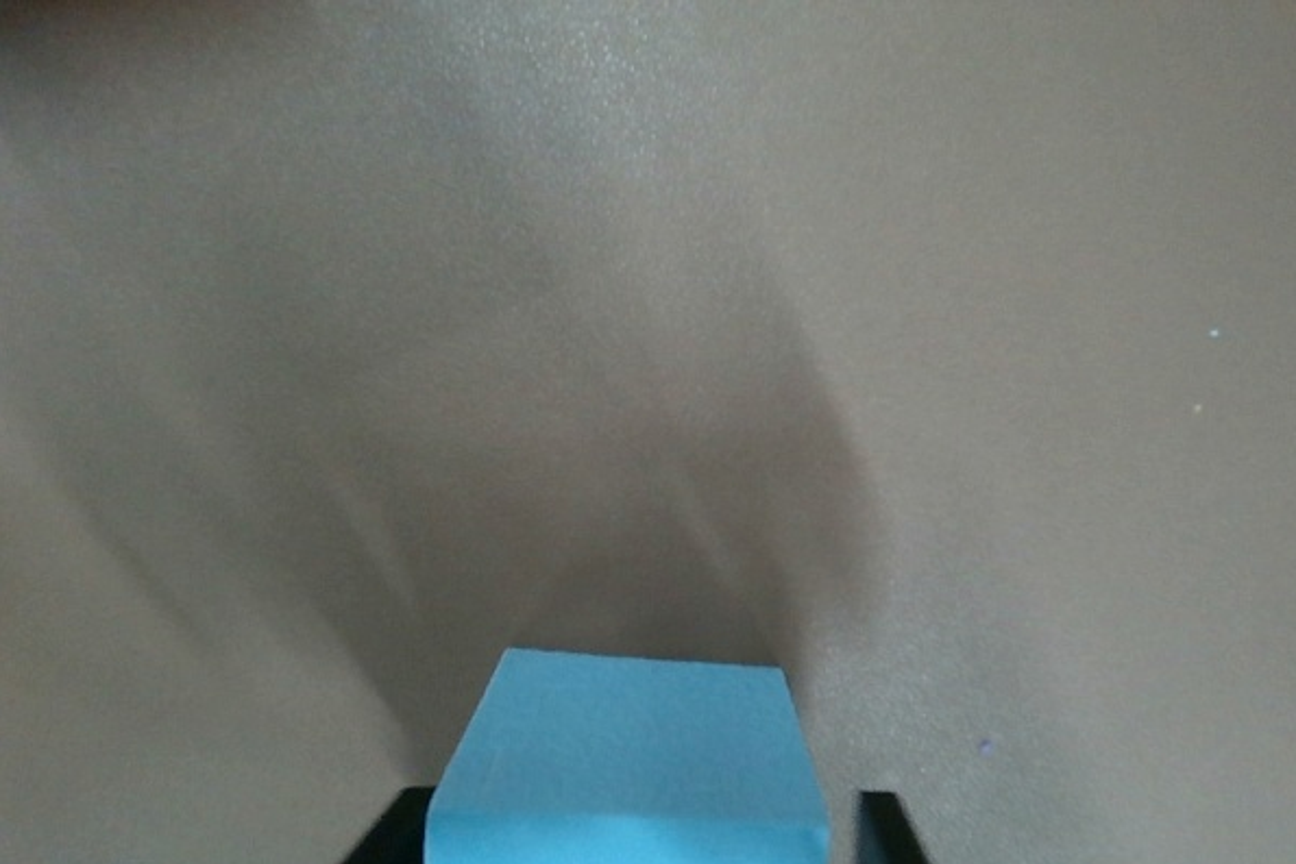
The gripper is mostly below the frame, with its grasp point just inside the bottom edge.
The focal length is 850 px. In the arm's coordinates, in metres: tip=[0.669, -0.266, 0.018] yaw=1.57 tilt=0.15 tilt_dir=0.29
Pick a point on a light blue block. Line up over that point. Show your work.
Light blue block: at (630, 838)
Spot straight below the gripper: (648, 850)
Offset right in the picture ≈ -0.001 m
Offset up in the picture ≈ 0.026 m
Picture right, in the arm's axes = (cos(yaw), sin(yaw)) = (cos(1.57), sin(1.57)) = (0.001, 1.000)
Picture up, in the arm's axes = (-sin(yaw), cos(yaw)) = (-1.000, 0.001)
Move = offset right × picture right + offset up × picture up = -0.001 × (0.001, 1.000) + 0.026 × (-1.000, 0.001) = (-0.026, -0.001) m
New position = tip + move = (0.669, -0.266) + (-0.026, -0.001) = (0.643, -0.267) m
Distance to move = √((-0.026)² + (-0.001)²) = 0.026 m
Lined up before the move (within 0.02 m)? 0.026 ≥ 0.02, so no
